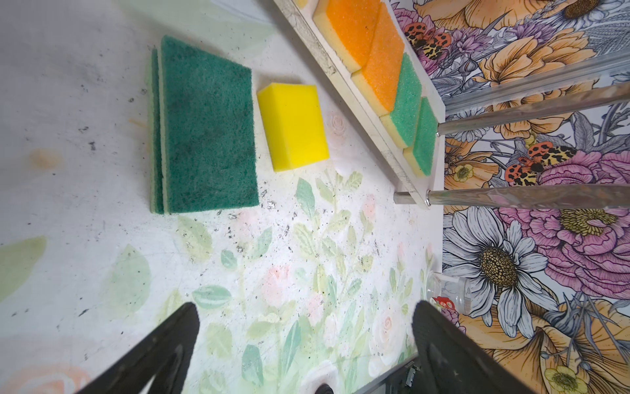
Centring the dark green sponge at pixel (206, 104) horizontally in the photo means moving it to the right.
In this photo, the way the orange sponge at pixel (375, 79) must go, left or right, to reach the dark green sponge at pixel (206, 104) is left.
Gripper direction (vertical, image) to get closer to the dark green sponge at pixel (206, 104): up.
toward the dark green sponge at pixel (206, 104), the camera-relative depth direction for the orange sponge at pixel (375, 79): closer
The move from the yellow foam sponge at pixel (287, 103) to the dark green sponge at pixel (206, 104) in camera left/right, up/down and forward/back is 2 in to the left, 1 in down and 3 in back.
